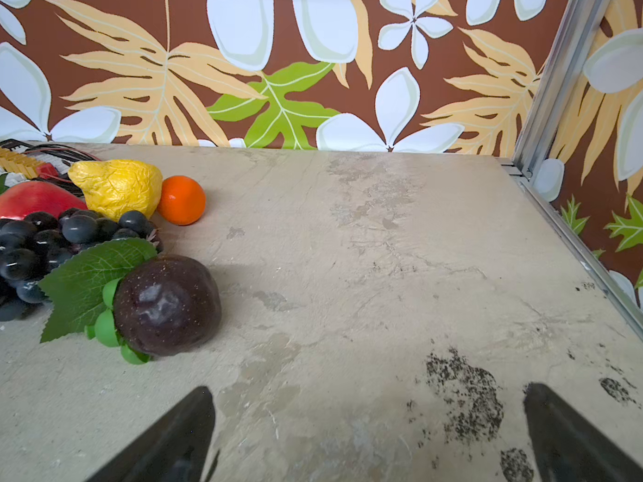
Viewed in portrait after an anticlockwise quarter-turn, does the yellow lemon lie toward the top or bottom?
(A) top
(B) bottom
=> (B) bottom
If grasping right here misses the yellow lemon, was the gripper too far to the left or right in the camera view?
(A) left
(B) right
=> (B) right
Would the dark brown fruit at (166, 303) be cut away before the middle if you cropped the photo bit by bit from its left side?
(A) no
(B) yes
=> (B) yes
